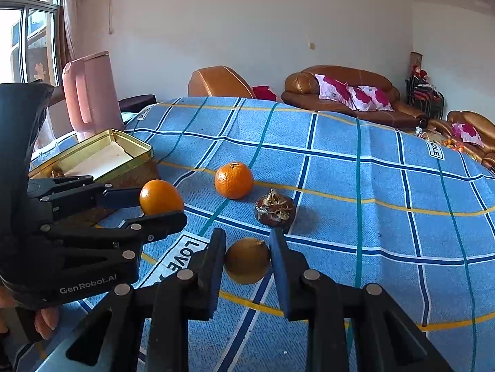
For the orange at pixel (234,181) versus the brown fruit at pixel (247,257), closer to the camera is the brown fruit.
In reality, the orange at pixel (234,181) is 0.046m wide.
